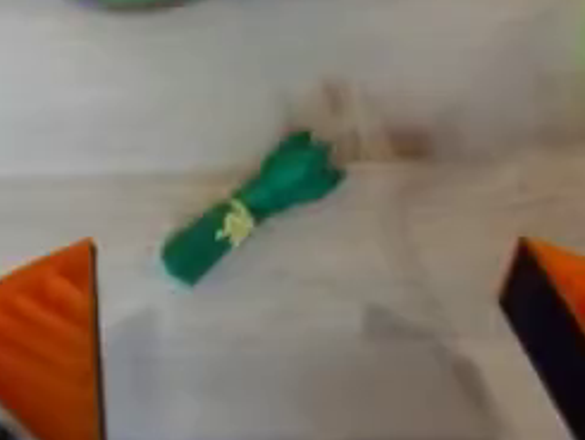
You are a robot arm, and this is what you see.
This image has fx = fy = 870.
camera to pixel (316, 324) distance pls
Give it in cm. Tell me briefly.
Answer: Close to 44.0 centimeters.
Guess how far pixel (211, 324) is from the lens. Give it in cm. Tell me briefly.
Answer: Somewhere near 43.5 centimeters.
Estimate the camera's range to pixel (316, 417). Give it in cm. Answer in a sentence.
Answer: The depth is 43.1 centimeters.
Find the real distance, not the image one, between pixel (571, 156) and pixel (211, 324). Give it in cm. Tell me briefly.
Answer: Just about 19.5 centimeters.
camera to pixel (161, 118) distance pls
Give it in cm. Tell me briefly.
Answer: Roughly 45.5 centimeters.
